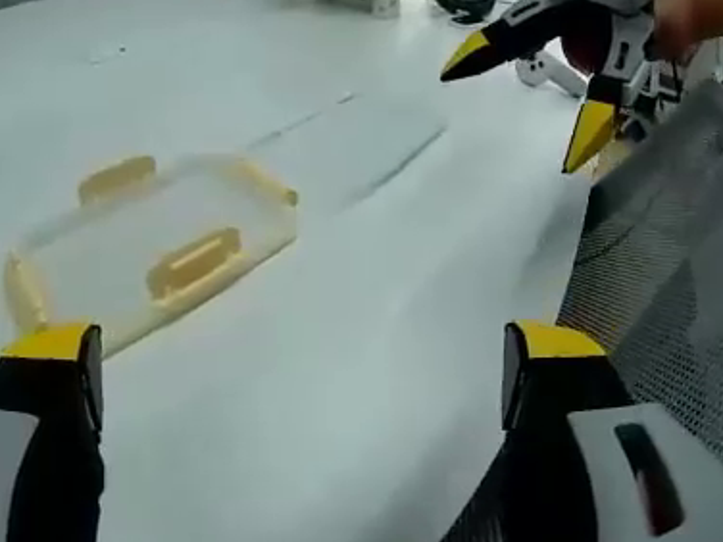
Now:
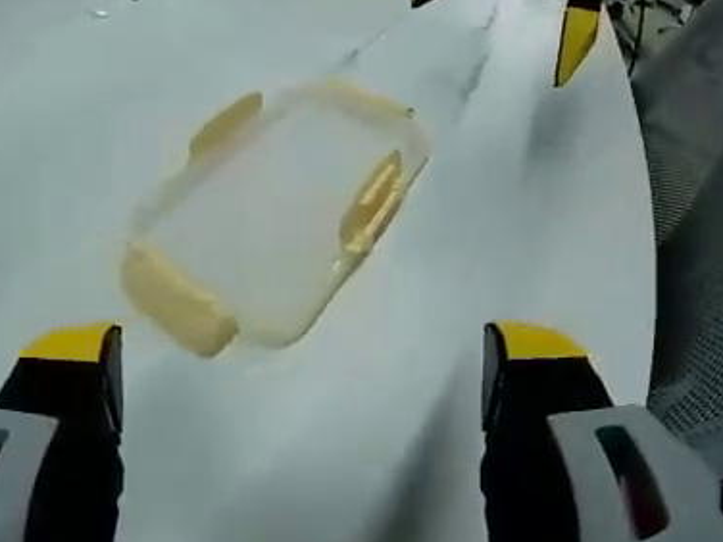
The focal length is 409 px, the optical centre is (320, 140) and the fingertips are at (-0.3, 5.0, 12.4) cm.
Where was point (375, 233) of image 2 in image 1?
[197, 297]
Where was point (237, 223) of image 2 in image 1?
[97, 261]
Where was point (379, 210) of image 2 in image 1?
[203, 278]
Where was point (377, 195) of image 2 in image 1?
[195, 263]
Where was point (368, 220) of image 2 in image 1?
[185, 283]
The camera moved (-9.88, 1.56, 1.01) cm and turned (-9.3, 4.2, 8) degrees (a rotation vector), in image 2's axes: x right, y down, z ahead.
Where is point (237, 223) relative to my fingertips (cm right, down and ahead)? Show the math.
In image 1: (97, 261)
Lens distortion: too large to triangulate
Estimated depth ≈ 20.6 cm
Right of the camera ≈ -4.3 cm
Down from the camera ≈ 4.3 cm
From the fingertips = (right, down, depth) − fingertips = (-4.3, 4.3, 20.6) − (-0.3, 5.0, 12.4) = (-4.0, -0.7, 8.2) cm
Would closing now pinch that exact spot? no
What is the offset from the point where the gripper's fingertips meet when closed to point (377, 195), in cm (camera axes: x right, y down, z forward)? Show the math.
In image 1: (195, 263)
Lens distortion: small
Without the rotation = (195, 263) rotated by (9.3, -4.2, -8) degrees = (181, 213)
Shift in x = 181 − 377 = -196 px
Pixels from centre = 181 − 320 = -139 px
Depth = (focal length × move right − pixels from centre × move ahead) / shift = (409 × (-9.88) − (-139) × 1.01) / (-196) = (-4040.92 − (-140.39)) / (-196) = -3900.53 / (-196) = 19.9 cm
Right of the camera = (x − centre x) × depth / focal length = (377 − 320) × 19.9 / 409 = 2.8 cm
Down from the camera = (y − centre y) × depth / focal length = (195 − 140) × 19.9 / 409 = 2.7 cm
From the fingertips = (right, down, depth) − fingertips = (2.8, 2.7, 19.9) − (-0.3, 5.0, 12.4) = (3.1, -2.3, 7.5) cm
Would closing now pinch that exact spot? no
